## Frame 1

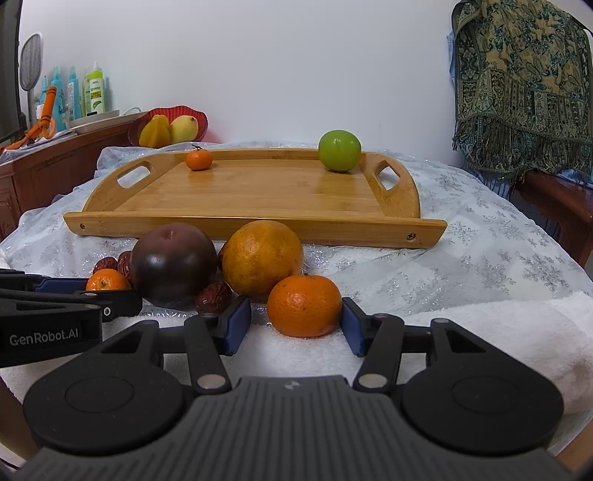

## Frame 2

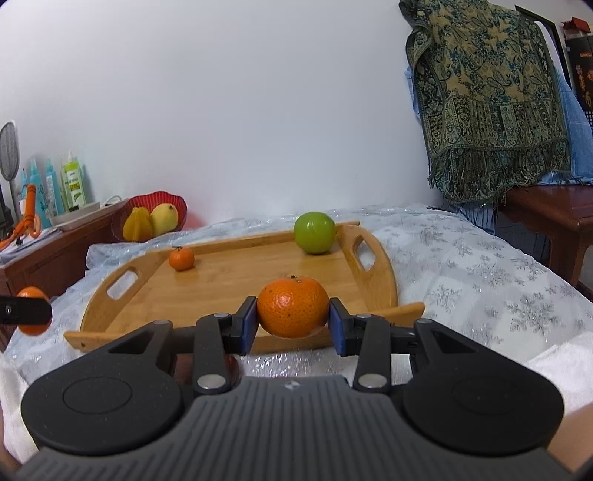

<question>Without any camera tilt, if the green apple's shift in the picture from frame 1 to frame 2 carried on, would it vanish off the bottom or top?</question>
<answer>Bottom</answer>
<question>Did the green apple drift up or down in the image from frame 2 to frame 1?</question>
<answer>Up</answer>
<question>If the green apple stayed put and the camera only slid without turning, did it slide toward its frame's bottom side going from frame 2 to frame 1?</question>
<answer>Yes</answer>
